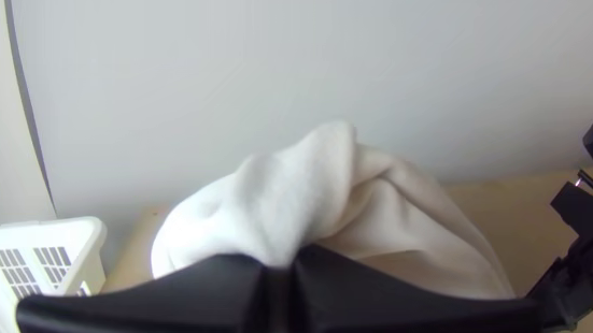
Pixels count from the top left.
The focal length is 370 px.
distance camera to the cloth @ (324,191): 10cm.
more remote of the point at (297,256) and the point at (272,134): The point at (272,134).
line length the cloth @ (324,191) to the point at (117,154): 80cm.
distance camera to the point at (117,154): 78cm.
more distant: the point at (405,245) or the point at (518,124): The point at (518,124).
